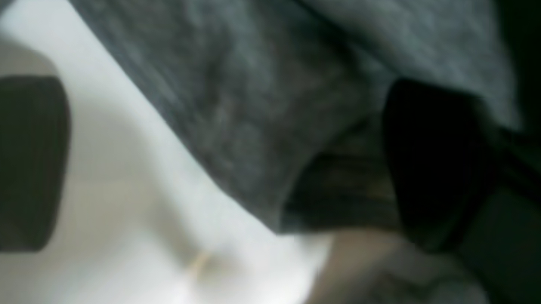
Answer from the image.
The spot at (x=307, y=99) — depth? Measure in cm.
9.5 centimeters
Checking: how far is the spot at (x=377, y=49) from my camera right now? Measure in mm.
99 millimeters
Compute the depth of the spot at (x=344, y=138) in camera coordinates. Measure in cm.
9.7 centimeters
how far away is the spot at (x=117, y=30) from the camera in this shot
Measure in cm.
8.9 centimeters
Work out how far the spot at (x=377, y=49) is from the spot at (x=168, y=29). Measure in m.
0.049 meters
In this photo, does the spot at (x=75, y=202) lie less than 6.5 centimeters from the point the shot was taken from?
No
